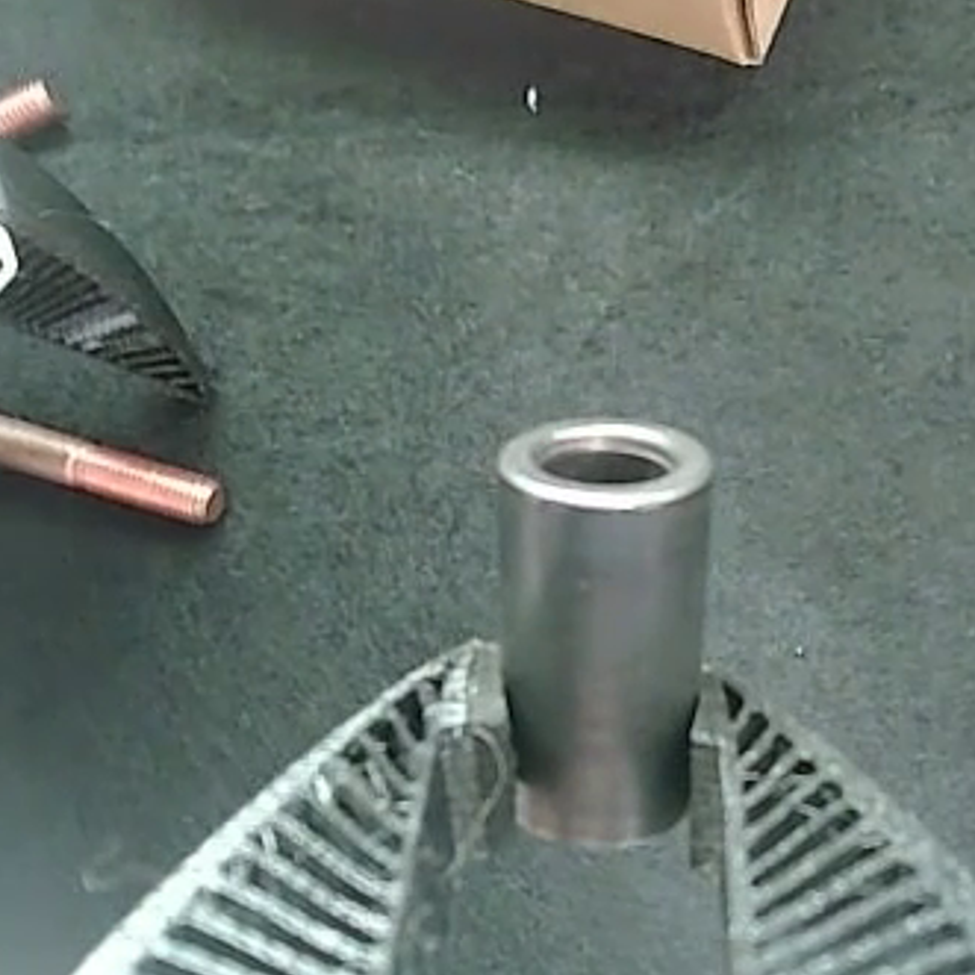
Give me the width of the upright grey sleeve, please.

around 1.8 cm

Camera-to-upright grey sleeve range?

around 11.7 cm

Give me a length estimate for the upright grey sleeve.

around 4.0 cm

